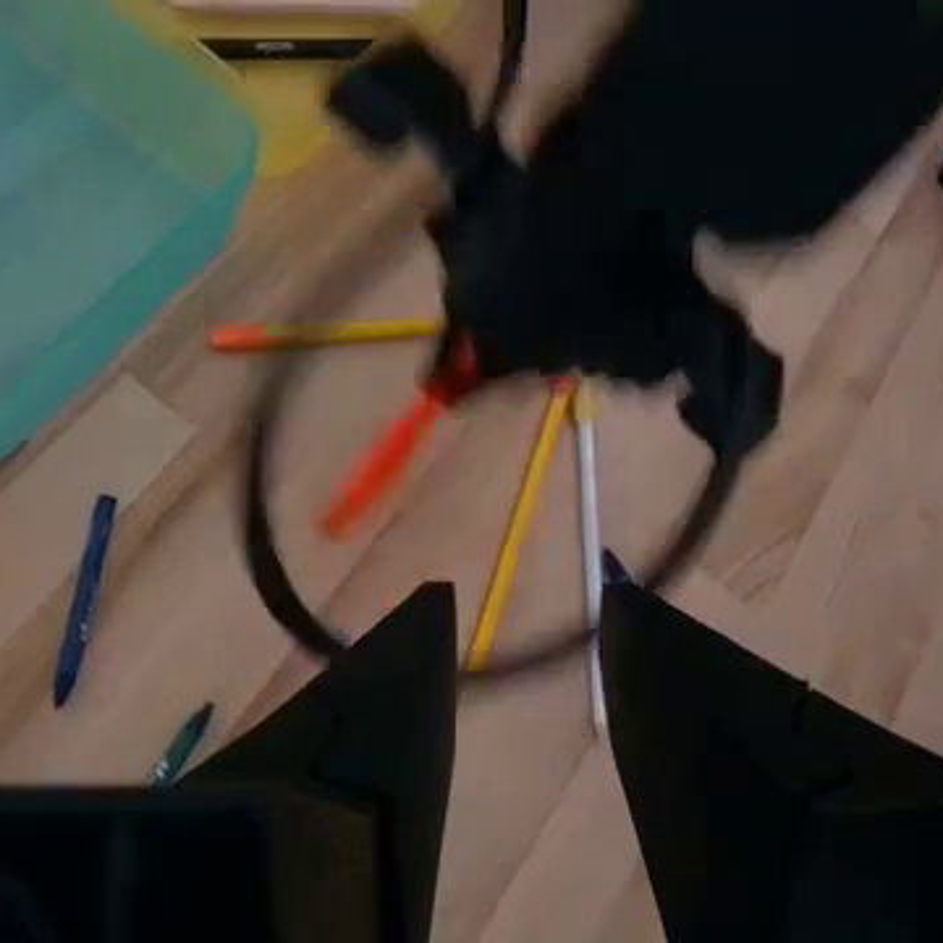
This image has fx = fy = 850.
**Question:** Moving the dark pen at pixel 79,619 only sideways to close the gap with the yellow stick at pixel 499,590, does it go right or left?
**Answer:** right

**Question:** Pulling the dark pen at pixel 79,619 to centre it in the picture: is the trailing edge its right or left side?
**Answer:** left

